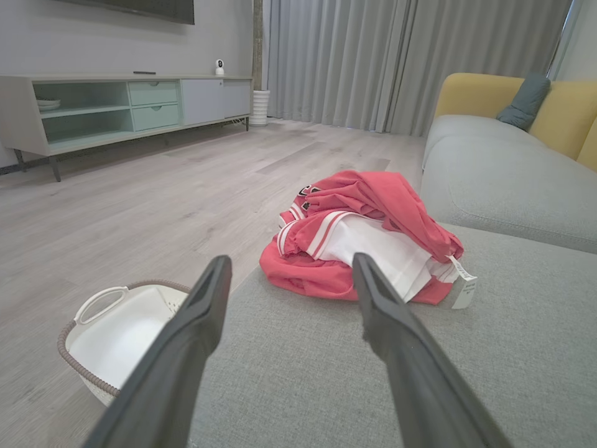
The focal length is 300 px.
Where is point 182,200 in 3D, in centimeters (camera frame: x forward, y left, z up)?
(144.2, 55.5, 11.1)

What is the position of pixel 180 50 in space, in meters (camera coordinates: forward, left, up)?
(2.507, 0.973, 1.437)

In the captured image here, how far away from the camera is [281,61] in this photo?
3828 millimetres

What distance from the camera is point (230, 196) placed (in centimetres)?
152.7

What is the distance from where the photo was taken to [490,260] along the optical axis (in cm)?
39.8

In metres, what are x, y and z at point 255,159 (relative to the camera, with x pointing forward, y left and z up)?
(2.184, 0.304, 0.459)

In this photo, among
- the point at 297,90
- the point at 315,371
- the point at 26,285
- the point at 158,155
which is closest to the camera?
the point at 315,371

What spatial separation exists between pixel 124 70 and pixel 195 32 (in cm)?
84.7

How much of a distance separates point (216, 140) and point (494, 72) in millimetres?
2870

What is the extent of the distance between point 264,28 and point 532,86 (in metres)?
2.792

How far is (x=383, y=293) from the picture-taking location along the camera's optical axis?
8.6 cm

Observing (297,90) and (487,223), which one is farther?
(297,90)

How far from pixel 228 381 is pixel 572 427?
25.6cm

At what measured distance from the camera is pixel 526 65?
118.91 inches

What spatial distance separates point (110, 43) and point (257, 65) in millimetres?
1634

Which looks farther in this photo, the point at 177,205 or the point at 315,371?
the point at 177,205

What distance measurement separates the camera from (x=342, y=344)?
26.6cm

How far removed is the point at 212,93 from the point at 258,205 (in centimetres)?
150.9

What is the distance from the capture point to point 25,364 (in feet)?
1.987

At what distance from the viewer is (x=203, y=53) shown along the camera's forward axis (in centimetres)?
276.7

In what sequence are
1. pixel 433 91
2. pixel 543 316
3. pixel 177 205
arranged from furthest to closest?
pixel 433 91
pixel 177 205
pixel 543 316

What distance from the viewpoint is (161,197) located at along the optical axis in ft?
4.811
